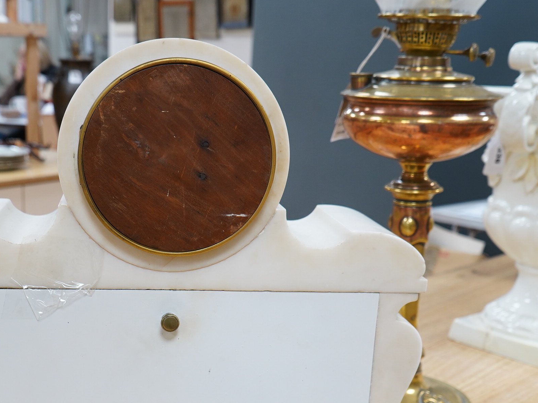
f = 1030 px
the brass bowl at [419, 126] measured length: 0.142m
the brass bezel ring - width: 0.158m
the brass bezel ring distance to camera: 0.810m
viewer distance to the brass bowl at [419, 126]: 0.962m
